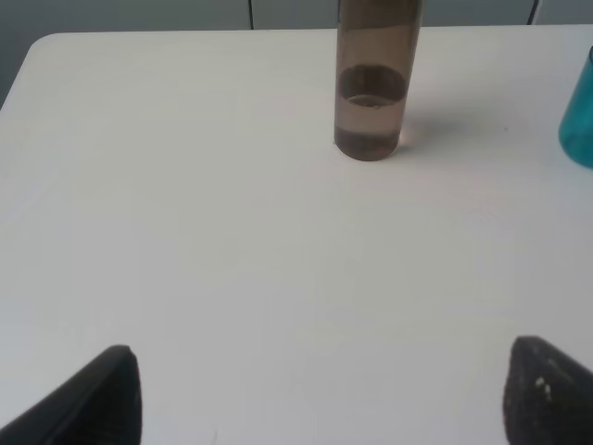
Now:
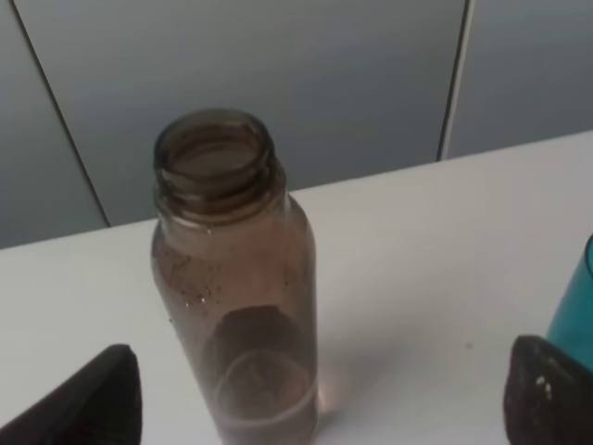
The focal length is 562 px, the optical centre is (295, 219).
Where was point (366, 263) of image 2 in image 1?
[448, 75]
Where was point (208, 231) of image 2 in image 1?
out of view
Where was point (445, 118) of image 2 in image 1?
[532, 14]
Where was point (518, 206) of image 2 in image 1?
[569, 63]
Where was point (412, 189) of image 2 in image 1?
[493, 40]
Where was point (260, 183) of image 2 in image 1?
out of view
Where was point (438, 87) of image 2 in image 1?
out of view
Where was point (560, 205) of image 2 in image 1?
out of view
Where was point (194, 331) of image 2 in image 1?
[357, 18]
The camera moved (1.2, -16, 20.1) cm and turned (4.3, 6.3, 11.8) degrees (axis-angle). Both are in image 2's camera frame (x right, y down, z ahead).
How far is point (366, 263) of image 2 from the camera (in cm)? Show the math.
Match in image 1: (448, 75)
Lens distortion: small
Without the rotation = (448, 75) rotated by (-4.3, -6.3, -11.8) degrees = (355, 101)
Parallax in y = 101 - 263 = -162 px
Pixels from centre = 101 - 219 = -118 px
Depth = (focal length · move down - pixels from centre · move ahead) / parallax = (562 · (-16) - (-118) · 20.1) / (-162) = (-8992 - (-2371.8)) / (-162) = -6620.2 / (-162) = 40.9 cm
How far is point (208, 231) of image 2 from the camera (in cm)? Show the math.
Match in image 1: out of view, so can't triangulate
Depth ≈ 18.9 cm
